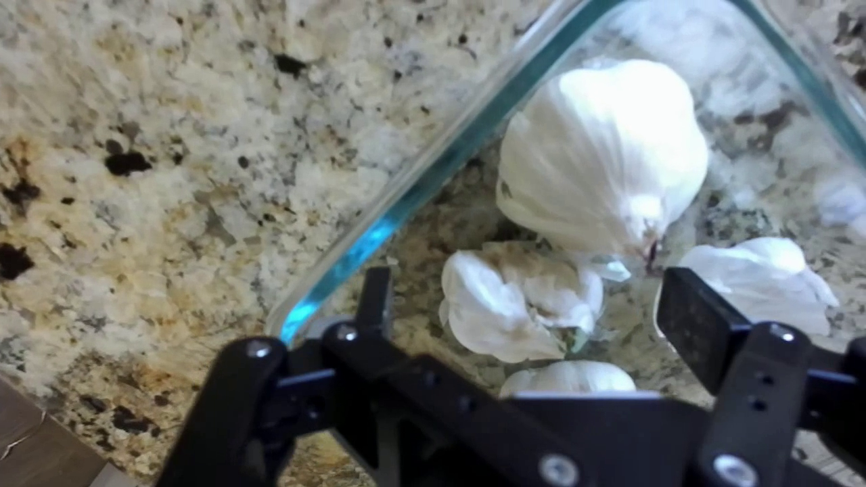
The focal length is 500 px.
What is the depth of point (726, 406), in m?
0.084
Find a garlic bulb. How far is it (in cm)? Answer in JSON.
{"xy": [521, 303], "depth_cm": 16.2}
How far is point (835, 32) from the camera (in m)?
0.157
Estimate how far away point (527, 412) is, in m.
0.085
